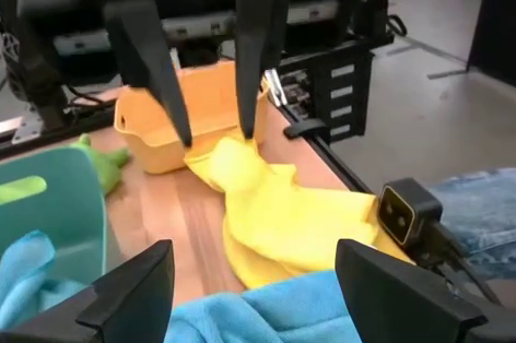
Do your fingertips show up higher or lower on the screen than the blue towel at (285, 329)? In the 2D image, the fingertips appear higher than the blue towel at (285, 329).
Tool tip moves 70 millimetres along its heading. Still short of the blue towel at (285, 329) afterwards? yes
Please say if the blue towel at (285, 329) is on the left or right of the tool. The blue towel at (285, 329)? right.
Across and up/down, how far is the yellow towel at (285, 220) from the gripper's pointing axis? Move the gripper 4.8 centimetres right and 7.5 centimetres down.
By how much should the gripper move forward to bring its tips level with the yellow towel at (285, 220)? Approximately 20.9 centimetres.
